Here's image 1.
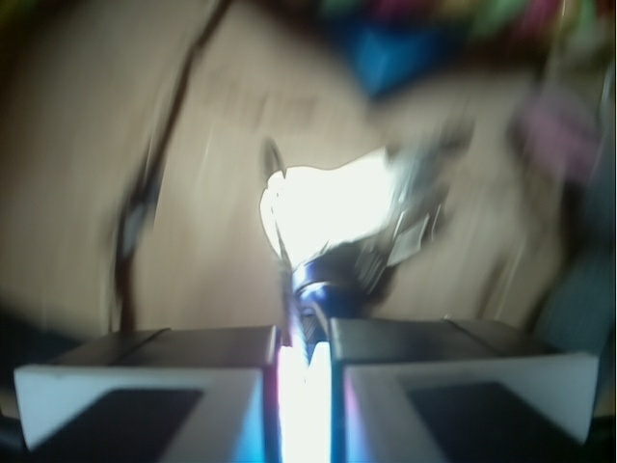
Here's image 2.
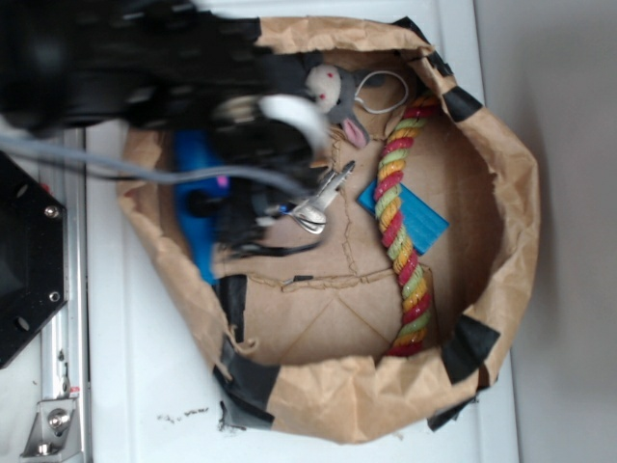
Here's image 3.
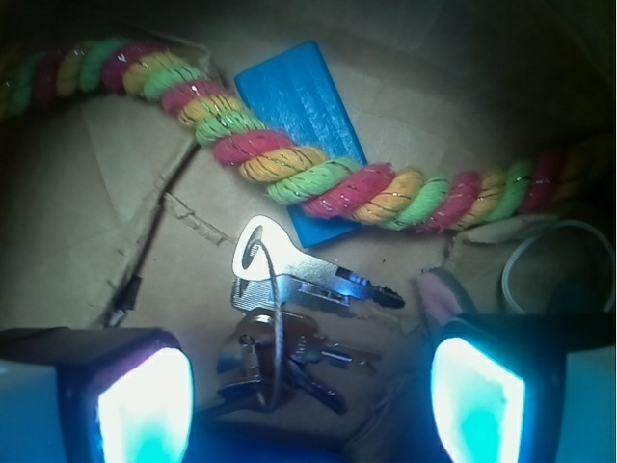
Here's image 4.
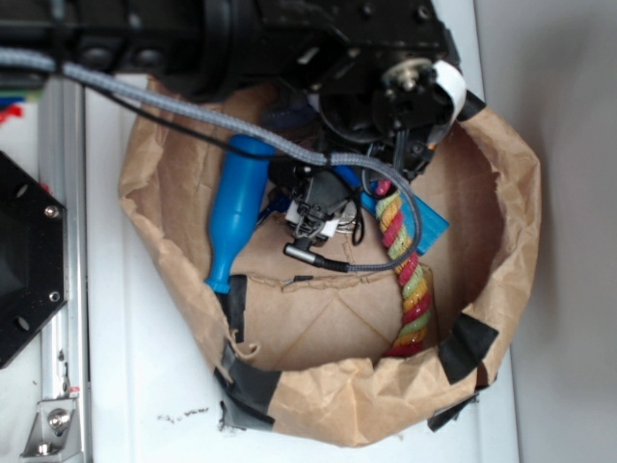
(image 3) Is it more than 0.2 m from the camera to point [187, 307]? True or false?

False

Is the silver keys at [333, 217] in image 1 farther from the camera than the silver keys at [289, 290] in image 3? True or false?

False

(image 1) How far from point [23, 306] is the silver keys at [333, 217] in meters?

0.106 m

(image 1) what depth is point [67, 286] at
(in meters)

0.097 m

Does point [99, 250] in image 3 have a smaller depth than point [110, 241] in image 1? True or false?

False

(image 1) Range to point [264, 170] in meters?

0.099 m

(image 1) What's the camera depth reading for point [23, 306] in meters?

0.098 m

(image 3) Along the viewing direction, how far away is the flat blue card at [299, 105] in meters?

0.101 m

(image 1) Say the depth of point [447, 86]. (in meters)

0.096 m

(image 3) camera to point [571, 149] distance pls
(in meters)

0.089 m

